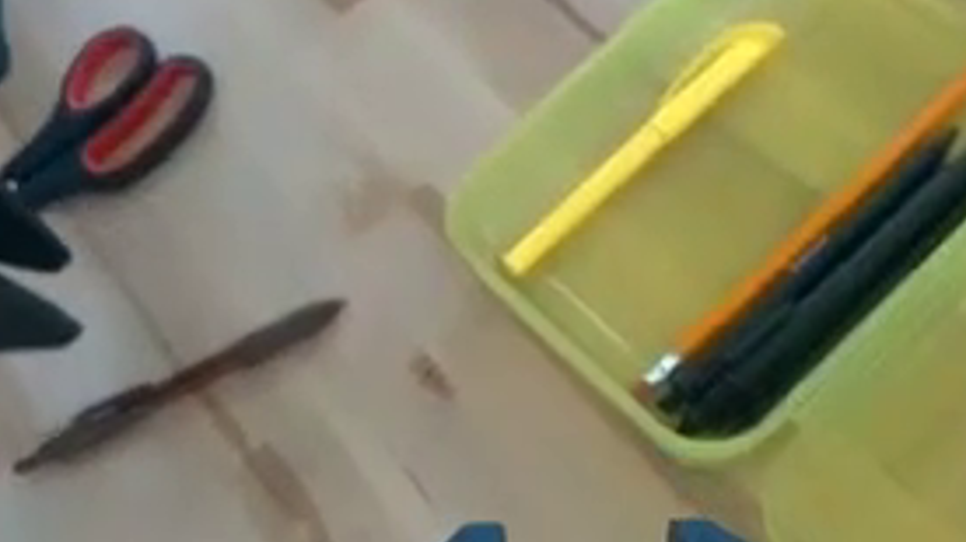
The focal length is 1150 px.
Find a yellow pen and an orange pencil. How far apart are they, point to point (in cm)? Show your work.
Yellow pen: at (736, 50), depth: about 42.3 cm
Orange pencil: at (946, 103), depth: about 40.2 cm
Gap in the image plane: about 7.4 cm
Depth gap = 42.3 - 40.2 = 2.1 cm
Total distance = sqrt(gap in the image plane^2 + depth gap^2) = sqrt(7.4^2 + 2.1^2) = 7.7 cm
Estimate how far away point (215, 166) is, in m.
0.473
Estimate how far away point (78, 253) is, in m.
0.472
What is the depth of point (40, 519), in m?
0.426
